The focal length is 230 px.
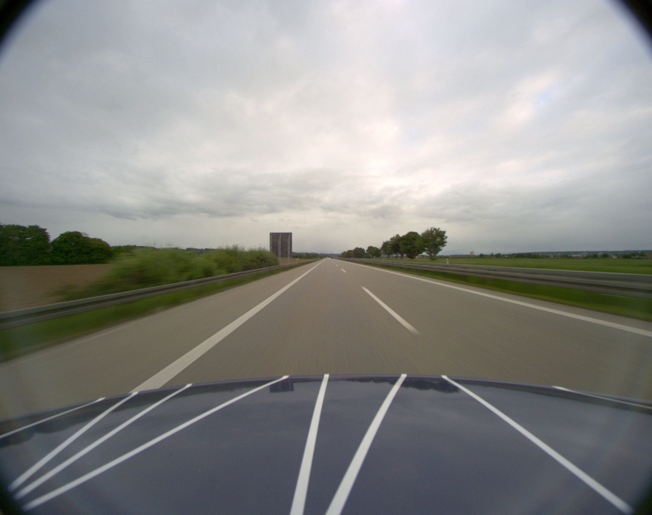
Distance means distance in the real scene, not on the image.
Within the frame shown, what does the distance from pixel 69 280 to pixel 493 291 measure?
5587cm

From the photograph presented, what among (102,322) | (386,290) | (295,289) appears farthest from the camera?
(295,289)

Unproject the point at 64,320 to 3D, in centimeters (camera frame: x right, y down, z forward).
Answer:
(-557, 128, 486)

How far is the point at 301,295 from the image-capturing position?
33.4ft

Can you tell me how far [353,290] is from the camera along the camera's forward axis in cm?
1108

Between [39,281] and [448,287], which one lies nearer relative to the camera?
[448,287]

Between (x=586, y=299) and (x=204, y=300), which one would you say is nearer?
(x=586, y=299)

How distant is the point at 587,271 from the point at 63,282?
208ft

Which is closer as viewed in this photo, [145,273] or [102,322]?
[102,322]

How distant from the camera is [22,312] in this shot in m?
15.4

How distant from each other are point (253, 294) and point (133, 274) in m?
7.45

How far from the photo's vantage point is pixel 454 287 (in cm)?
1100

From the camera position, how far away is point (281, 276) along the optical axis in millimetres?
20546

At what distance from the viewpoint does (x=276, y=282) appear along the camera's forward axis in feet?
50.9

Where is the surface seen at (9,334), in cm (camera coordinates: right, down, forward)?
(-559, 131, 403)

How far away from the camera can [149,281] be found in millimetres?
12577

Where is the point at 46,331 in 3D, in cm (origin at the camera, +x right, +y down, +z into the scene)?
(-631, 160, 516)

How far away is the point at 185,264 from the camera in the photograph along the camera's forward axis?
14.6 metres

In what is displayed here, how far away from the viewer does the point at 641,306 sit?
5.59 meters

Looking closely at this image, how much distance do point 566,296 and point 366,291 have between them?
262 inches

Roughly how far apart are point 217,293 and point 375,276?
1081 centimetres

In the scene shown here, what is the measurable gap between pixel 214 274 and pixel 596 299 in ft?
64.7

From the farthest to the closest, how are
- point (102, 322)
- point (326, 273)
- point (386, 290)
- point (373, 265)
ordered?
point (373, 265) → point (326, 273) → point (386, 290) → point (102, 322)
